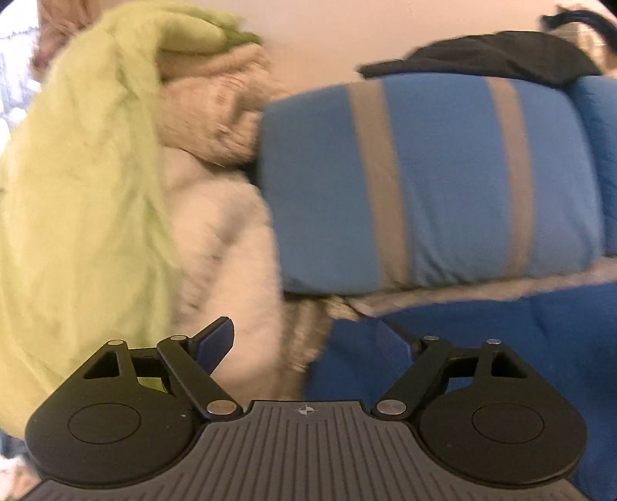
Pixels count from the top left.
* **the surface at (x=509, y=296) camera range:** 347 millimeters
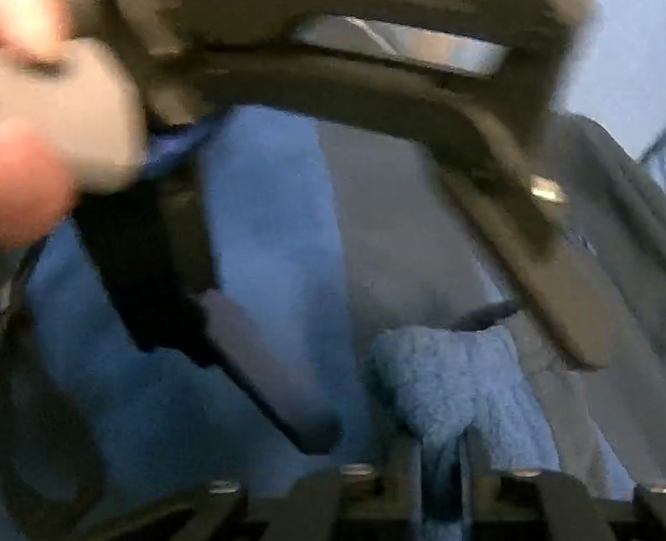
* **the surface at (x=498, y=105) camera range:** 102 millimeters
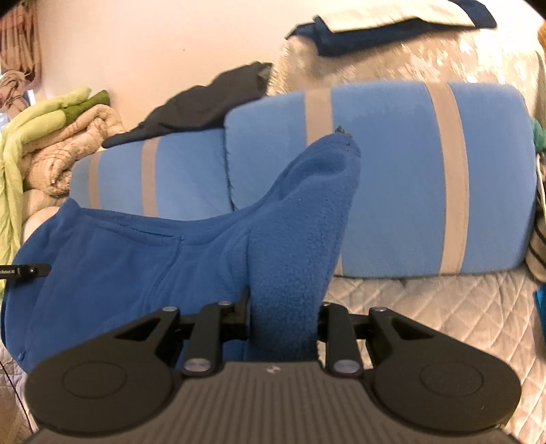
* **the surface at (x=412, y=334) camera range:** 70 millimeters
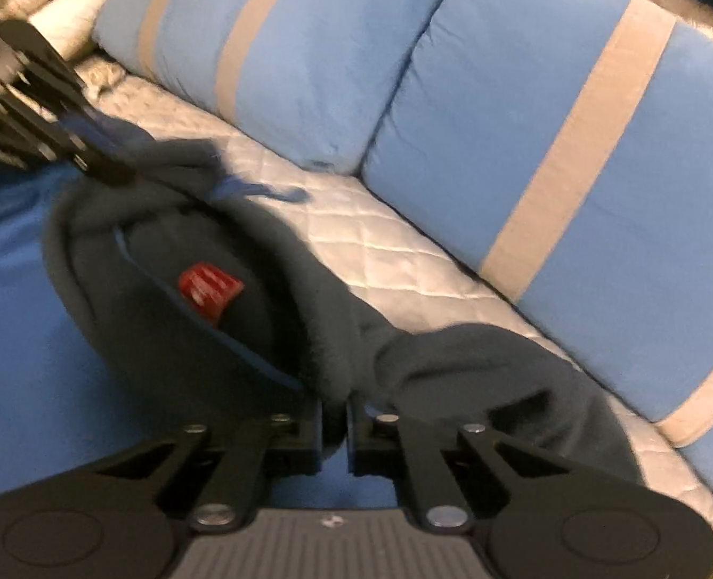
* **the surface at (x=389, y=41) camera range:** 345 millimeters
